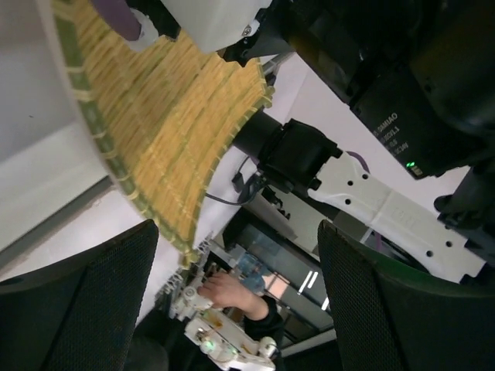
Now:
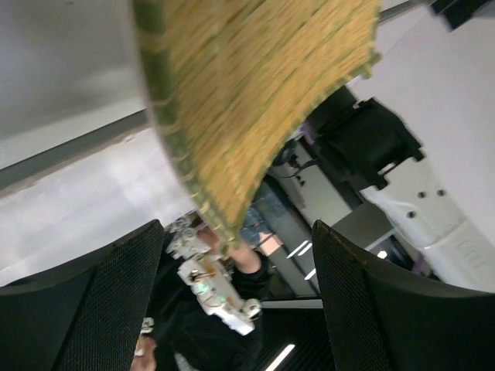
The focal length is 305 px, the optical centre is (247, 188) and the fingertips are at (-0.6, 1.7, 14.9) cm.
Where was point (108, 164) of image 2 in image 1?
[83, 230]
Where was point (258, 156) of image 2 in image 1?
[195, 180]
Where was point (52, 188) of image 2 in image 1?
[42, 259]
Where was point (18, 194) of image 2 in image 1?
[16, 269]
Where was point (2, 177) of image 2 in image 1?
[2, 258]
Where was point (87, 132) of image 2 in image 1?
[64, 205]
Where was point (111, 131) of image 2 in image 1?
[83, 200]
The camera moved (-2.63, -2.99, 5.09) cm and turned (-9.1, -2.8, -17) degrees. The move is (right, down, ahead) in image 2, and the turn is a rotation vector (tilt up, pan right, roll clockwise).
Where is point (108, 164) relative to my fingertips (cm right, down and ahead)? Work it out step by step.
Same point in image 1: (83, 230)
Lens distortion: small
With the camera's turn undone = (83, 230) rotated by (9.1, 2.8, 17) degrees = (103, 135)
Parallax in y = 135 - 164 = -29 px
Pixels from centre = 135 - 188 = -53 px
Depth = (focal length * move down - pixels from centre * move ahead) / parallax = (305 * (-2.99) - (-53) * 5.09) / (-29) = (-911.95 - (-269.77)) / (-29) = -642.18 / (-29) = 22.1 cm
Right of the camera = (x - centre x) * depth / focal length = (108 - 247) * 22.1 / 305 = -10.1 cm
Down from the camera = (y - centre y) * depth / focal length = (164 - 188) * 22.1 / 305 = -1.7 cm
Offset = (right, down, depth) - fingertips = (-10.1, -1.7, 22.1) - (-0.6, 1.7, 14.9) = (-9.5, -3.4, 7.2) cm
Is that point where the fingertips would close? no
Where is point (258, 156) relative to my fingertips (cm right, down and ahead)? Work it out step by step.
Same point in image 1: (195, 180)
Lens distortion: small
With the camera's turn undone = (195, 180) rotated by (9.1, 2.8, 17) degrees = (221, 119)
Parallax in x = 221 - 258 = -37 px
Pixels from centre = 221 - 247 = -26 px
Depth = (focal length * move right - pixels from centre * move ahead) / parallax = (305 * (-2.63) - (-26) * 5.09) / (-37) = (-802.15 - (-132.34)) / (-37) = -669.81 / (-37) = 18.1 cm
Right of the camera = (x - centre x) * depth / focal length = (258 - 247) * 18.1 / 305 = 0.7 cm
Down from the camera = (y - centre y) * depth / focal length = (156 - 188) * 18.1 / 305 = -1.9 cm
Offset = (right, down, depth) - fingertips = (0.7, -1.9, 18.1) - (-0.6, 1.7, 14.9) = (1.3, -3.6, 3.2) cm
Is that point where the fingertips would close? no
